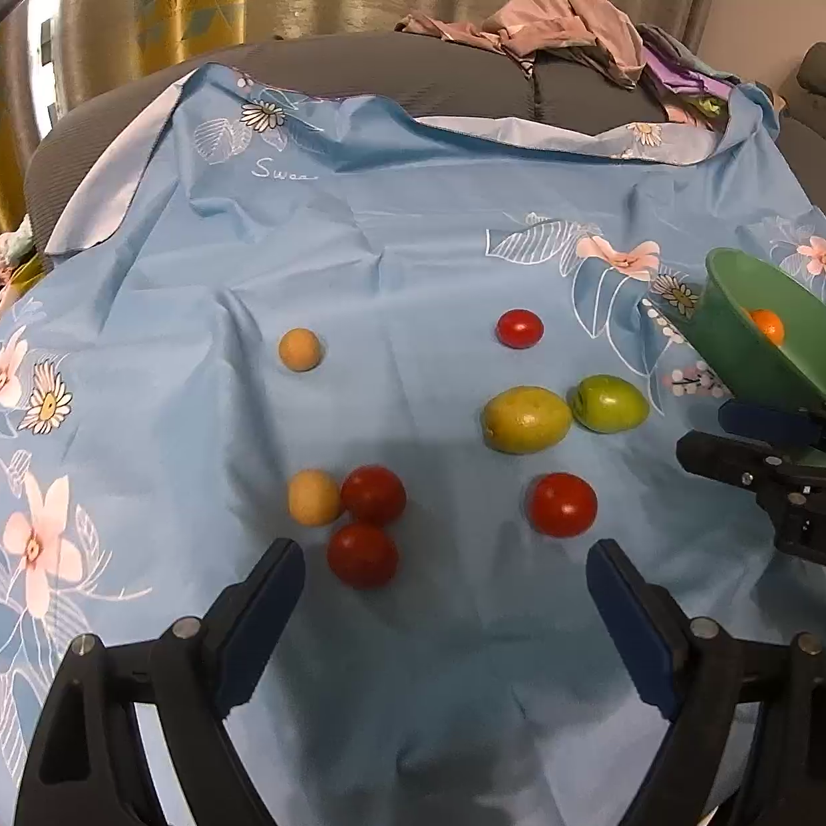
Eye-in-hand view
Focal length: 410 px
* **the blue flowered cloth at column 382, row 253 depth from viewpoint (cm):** 26
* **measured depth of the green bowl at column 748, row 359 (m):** 0.19
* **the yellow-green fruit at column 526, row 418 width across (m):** 0.05
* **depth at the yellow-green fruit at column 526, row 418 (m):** 0.20
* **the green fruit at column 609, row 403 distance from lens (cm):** 21
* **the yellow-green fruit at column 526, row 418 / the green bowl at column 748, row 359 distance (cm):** 15
